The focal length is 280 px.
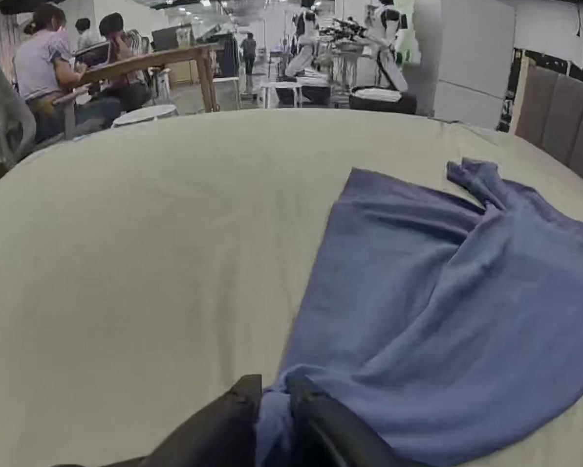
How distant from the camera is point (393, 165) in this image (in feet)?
1.495

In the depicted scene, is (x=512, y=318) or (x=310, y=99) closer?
(x=512, y=318)

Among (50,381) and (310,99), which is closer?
(50,381)

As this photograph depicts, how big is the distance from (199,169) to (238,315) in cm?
29.4

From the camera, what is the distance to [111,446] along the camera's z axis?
0.353ft

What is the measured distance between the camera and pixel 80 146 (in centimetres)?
63.1

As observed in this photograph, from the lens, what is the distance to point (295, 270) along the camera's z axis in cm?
23.9

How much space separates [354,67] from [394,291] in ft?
12.307

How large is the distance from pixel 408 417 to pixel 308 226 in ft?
0.680

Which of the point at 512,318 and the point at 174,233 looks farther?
the point at 174,233

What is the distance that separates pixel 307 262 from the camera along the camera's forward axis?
0.247 meters

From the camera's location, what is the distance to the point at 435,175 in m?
0.435

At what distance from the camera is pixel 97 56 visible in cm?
134.4

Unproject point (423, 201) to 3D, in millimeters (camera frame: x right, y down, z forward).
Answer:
(168, -43, 330)

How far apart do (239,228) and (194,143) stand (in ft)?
1.138

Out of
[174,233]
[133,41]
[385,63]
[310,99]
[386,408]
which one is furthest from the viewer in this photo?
[310,99]

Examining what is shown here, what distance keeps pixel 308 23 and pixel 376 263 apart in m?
3.620

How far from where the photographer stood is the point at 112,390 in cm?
13.8

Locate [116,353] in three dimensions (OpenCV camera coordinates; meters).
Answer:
(-0.126, 0.085, 0.161)

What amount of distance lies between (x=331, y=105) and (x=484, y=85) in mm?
1922

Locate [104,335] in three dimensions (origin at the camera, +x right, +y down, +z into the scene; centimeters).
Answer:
(-14.4, 7.6, 17.2)

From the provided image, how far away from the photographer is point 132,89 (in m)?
1.875

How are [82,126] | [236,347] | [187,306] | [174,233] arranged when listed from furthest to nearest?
[82,126], [174,233], [187,306], [236,347]
